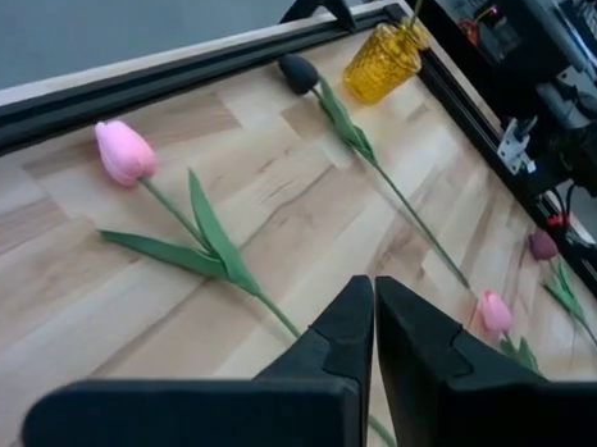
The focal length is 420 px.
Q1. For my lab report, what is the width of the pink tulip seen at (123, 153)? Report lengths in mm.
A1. Roughly 30 mm.

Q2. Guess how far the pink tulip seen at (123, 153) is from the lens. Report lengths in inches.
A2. Maybe 10.5 in.

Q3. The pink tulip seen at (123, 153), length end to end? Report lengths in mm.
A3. It's 44 mm long.

